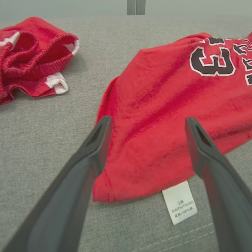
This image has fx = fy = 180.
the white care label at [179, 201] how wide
I'd estimate 2.6 cm.

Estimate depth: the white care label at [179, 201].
Somewhere near 16.6 cm.

